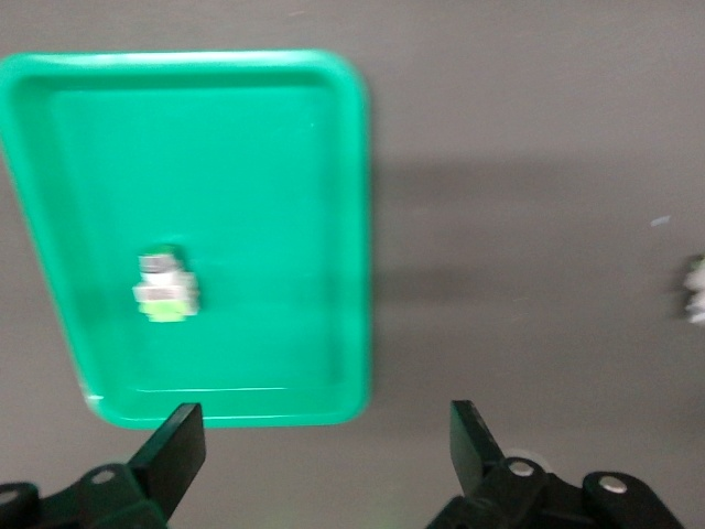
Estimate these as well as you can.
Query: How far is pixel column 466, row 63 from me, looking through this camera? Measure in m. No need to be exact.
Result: 0.32
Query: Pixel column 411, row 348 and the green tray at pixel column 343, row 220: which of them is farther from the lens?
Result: pixel column 411, row 348
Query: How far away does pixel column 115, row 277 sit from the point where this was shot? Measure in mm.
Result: 381
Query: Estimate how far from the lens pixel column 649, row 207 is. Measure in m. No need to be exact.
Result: 0.37
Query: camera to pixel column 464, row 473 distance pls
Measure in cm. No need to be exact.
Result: 13
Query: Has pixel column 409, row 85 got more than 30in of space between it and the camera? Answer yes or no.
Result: No
